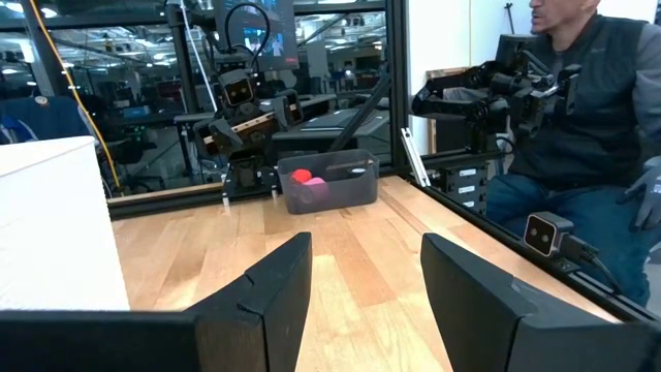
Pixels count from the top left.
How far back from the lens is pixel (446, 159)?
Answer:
About 85.6cm.
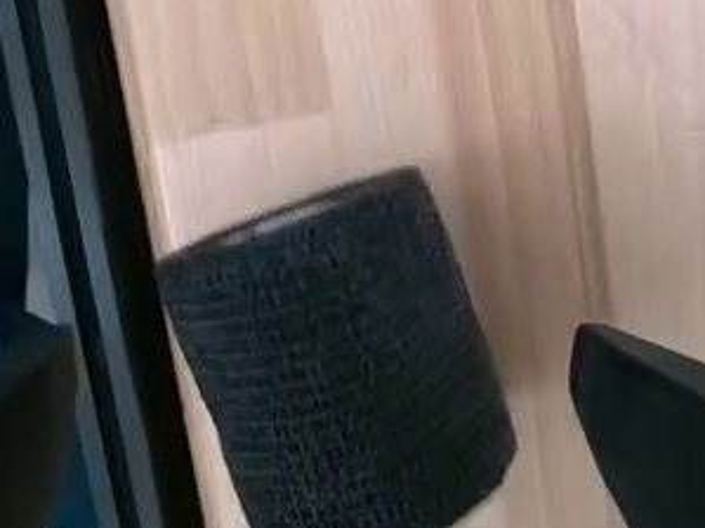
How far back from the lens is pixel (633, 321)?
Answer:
About 14.1cm.
